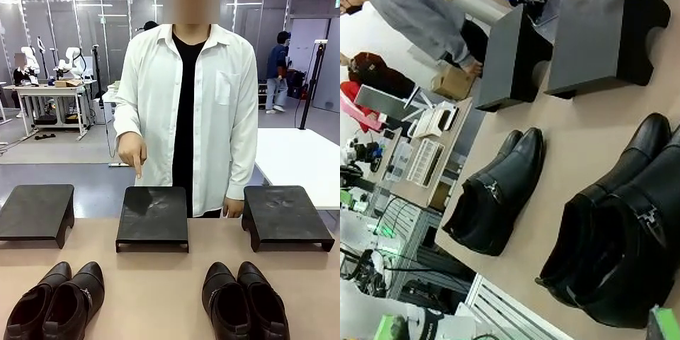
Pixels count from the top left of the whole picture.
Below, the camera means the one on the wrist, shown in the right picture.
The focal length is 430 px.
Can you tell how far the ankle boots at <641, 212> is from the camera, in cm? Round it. 42 centimetres or so.
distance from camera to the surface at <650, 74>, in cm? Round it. Around 65 centimetres.
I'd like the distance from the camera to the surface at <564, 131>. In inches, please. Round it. Somewhere near 32 inches.
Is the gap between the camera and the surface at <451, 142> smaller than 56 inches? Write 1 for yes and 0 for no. 0
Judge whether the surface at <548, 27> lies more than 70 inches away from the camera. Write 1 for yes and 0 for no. 1
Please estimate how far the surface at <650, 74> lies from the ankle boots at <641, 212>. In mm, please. That's roughly 311 millimetres.
